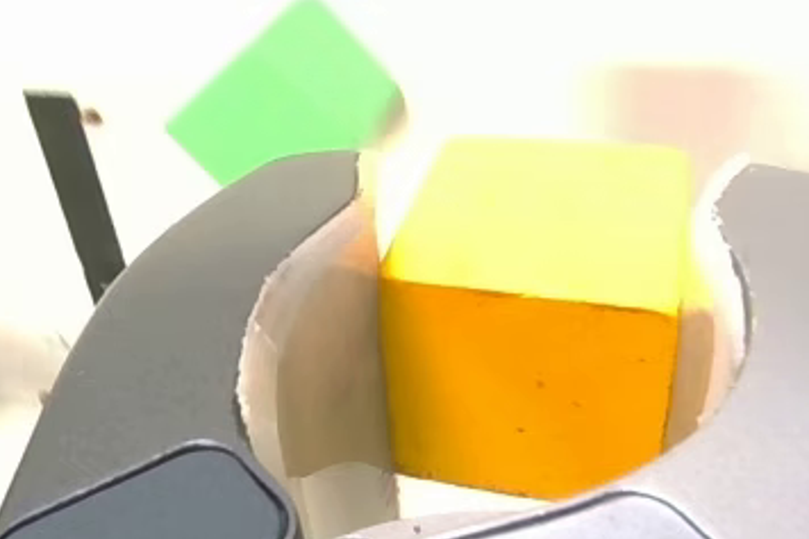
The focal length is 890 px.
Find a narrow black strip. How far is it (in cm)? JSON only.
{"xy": [55, 117], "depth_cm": 28.9}
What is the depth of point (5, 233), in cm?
32.6
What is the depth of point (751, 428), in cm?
6.5
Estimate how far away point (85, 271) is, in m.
0.326
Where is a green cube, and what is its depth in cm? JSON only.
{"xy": [303, 89], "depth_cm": 21.6}
